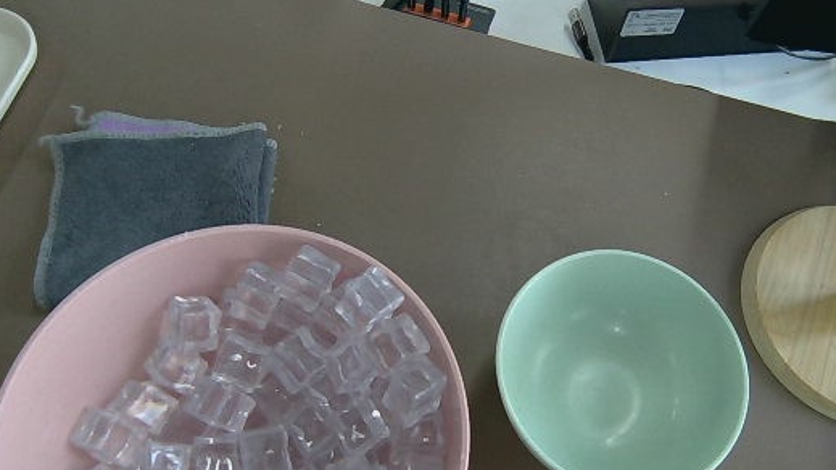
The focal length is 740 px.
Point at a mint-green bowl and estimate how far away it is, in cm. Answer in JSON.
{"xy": [620, 362], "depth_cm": 43.5}
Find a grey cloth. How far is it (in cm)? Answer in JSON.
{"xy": [137, 181], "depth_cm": 45.4}
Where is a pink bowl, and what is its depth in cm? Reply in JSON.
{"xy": [95, 338], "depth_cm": 34.9}
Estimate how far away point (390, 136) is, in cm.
49.9
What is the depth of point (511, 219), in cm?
48.3
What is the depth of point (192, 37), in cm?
51.2
